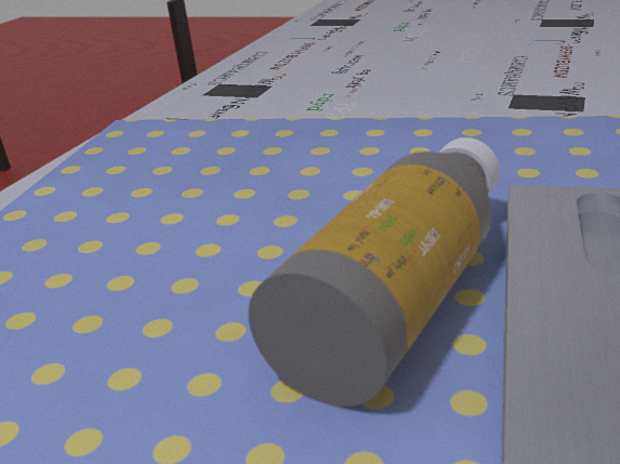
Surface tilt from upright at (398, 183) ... 87°
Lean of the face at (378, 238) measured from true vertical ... 70°
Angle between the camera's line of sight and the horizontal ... 29°
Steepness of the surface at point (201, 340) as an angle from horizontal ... 0°
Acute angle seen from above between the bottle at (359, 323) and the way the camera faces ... 33°
